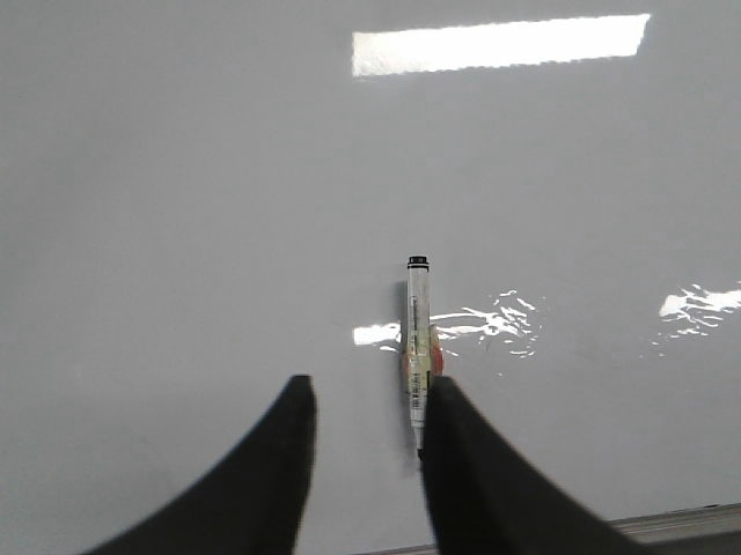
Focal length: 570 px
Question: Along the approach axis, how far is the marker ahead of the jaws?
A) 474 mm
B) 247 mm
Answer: B)

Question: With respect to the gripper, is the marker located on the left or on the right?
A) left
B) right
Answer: B)

